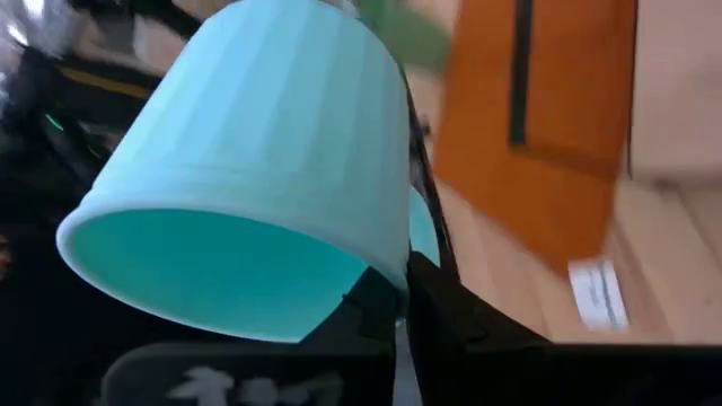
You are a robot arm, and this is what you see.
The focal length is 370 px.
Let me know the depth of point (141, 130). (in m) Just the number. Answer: 0.09
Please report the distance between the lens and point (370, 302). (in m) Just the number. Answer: 0.07
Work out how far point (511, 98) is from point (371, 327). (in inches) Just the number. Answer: 15
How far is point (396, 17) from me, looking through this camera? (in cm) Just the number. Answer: 41
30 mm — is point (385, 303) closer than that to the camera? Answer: no
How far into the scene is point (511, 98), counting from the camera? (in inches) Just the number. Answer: 16
